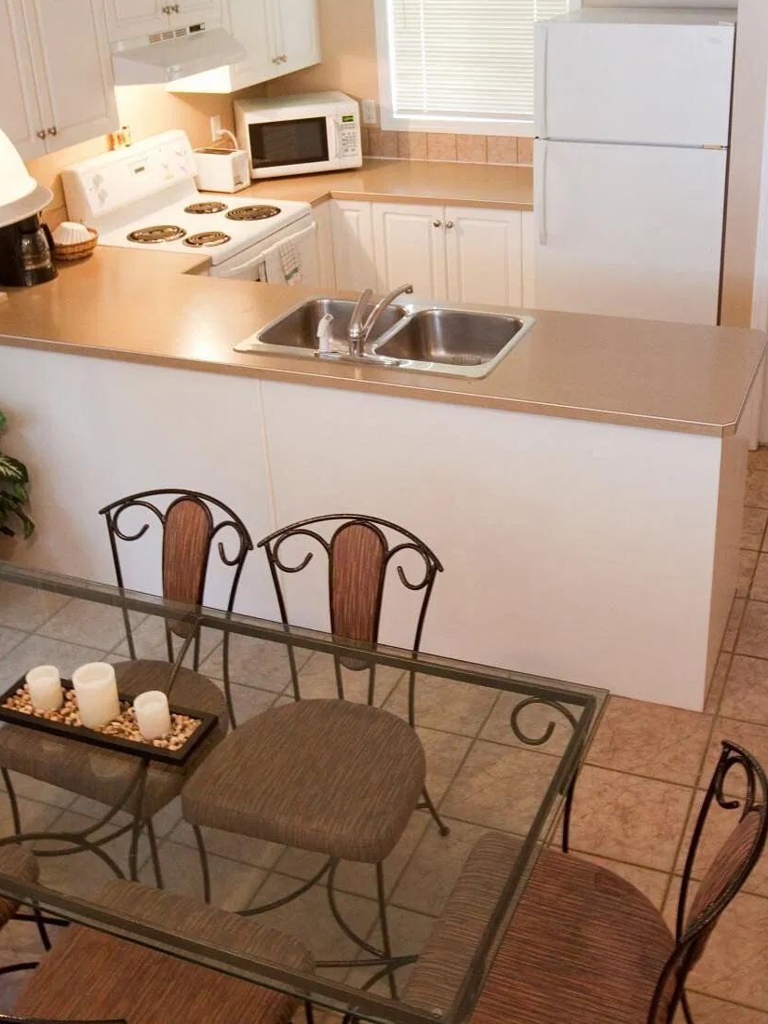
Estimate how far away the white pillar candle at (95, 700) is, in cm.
227.5
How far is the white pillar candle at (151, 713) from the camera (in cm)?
222.7
